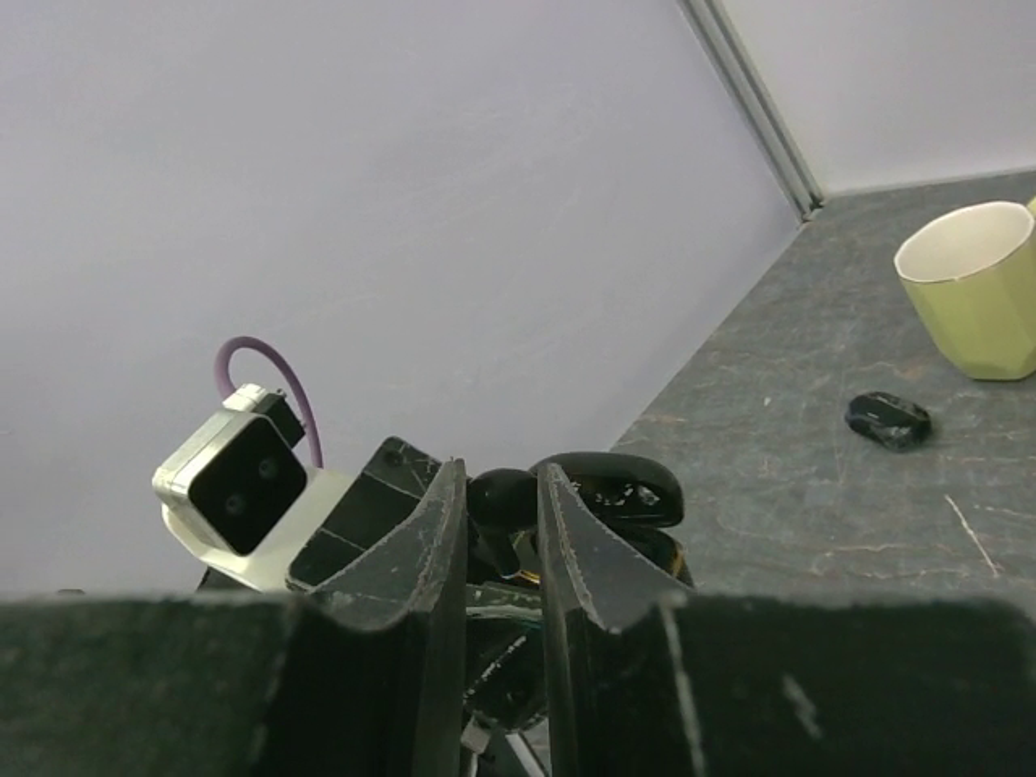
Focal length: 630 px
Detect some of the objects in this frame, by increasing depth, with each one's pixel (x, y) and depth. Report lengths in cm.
- light green cup: [968, 274]; 40.3 cm
- black computer mouse: [895, 423]; 47.0 cm

